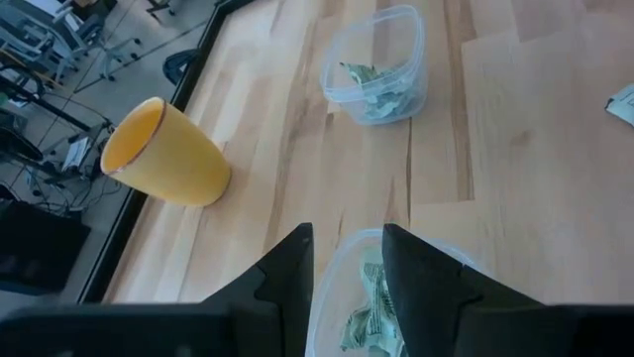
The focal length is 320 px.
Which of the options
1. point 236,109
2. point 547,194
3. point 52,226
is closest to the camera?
point 547,194

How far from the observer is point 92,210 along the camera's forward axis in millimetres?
2483

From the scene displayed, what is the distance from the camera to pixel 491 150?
0.735 feet

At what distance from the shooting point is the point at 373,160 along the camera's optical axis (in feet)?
0.89

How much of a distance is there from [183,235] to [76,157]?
3.27m

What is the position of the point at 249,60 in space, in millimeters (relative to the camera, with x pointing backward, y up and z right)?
(-468, 176, -104)

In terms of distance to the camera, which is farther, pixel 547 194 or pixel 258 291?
pixel 547 194

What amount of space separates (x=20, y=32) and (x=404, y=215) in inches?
187.06

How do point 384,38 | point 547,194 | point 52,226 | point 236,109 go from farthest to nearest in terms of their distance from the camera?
point 52,226, point 236,109, point 384,38, point 547,194

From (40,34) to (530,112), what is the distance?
478.8cm

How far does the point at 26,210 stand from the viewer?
2.02m

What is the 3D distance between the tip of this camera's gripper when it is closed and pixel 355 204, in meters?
0.15

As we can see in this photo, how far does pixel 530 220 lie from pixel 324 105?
0.22 m

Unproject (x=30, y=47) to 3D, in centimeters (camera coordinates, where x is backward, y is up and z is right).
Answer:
(-343.5, 145.1, -313.0)

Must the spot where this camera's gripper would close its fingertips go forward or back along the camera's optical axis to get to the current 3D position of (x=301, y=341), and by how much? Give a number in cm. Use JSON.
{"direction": "back", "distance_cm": 2.8}

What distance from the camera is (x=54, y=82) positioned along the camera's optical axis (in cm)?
361.6

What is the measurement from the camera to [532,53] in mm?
244

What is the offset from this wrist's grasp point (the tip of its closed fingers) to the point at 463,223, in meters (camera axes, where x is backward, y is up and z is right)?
(-0.101, -0.009, 0.084)

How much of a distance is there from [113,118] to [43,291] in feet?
5.88

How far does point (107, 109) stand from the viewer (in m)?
3.42

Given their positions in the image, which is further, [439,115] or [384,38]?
[384,38]

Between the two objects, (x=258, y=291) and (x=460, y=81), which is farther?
(x=460, y=81)

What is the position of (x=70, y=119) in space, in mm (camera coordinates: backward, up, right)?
(-3254, 635, -2554)

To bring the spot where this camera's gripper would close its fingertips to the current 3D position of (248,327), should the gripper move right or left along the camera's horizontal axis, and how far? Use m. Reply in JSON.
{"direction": "left", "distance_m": 0.019}

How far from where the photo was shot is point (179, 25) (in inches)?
136.59

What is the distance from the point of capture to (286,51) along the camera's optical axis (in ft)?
1.41

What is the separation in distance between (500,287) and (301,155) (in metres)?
0.27
